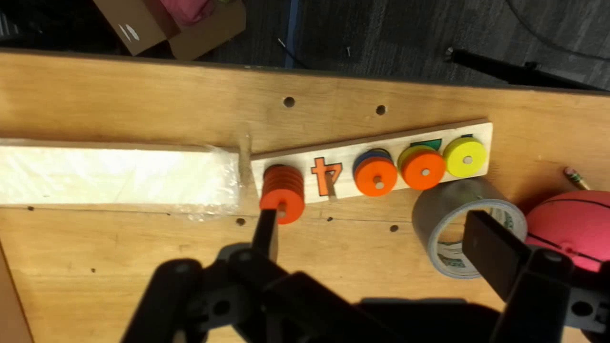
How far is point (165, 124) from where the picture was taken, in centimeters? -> 30.1 centimeters
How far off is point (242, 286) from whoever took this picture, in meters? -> 0.107 meters
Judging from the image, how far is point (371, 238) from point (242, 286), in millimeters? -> 282 millimeters
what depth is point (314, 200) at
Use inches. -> 13.0 inches
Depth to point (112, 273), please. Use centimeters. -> 37.3 centimeters
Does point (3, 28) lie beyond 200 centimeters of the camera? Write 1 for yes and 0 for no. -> 0
